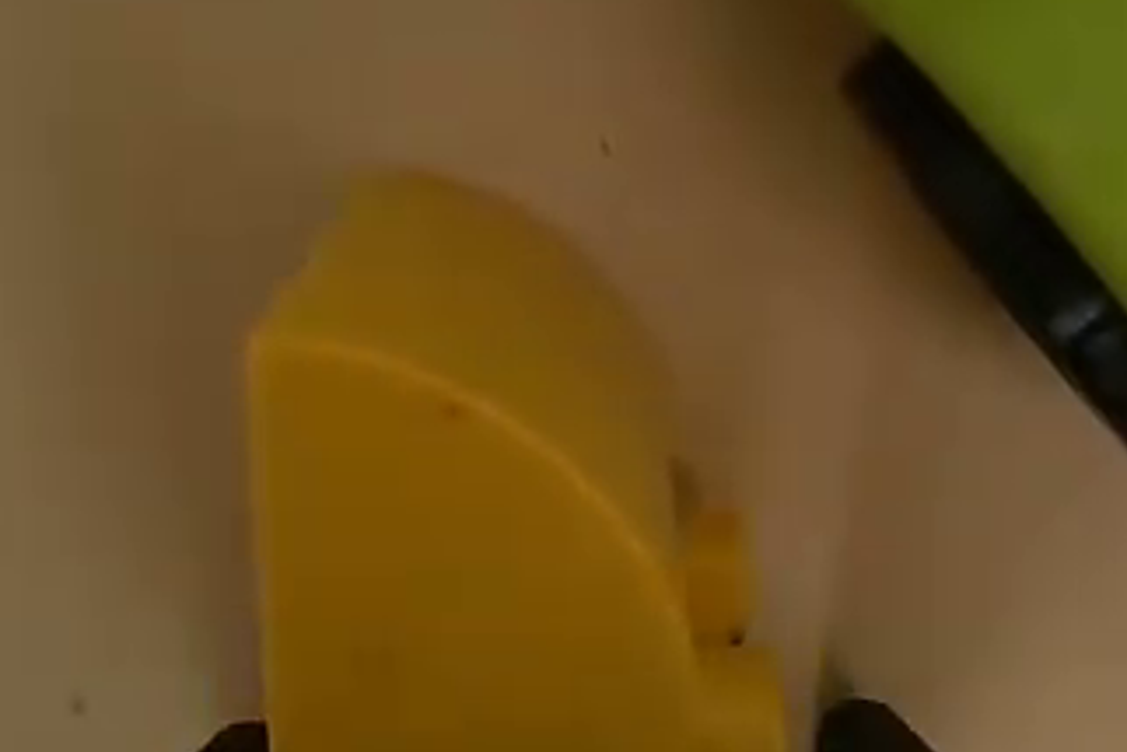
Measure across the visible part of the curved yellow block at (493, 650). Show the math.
Real size: about 2.0 cm
Opposite edges: (268, 665), (694, 638)
Apparent size = sqrt((694 - 268)^2 + (665 - 638)^2) = 427 px
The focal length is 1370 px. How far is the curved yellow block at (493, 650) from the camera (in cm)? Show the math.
Distance from the camera = focal length * real size / apparent size = 1370 * 2.0 / 427 = 6.4 cm
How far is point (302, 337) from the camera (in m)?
0.059
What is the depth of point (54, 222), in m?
0.090
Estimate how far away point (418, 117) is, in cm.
8.7
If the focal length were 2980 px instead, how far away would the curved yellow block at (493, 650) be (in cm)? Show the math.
Distance from the camera = focal length * real size / apparent size = 2980 * 2.0 / 427 = 14.0 cm
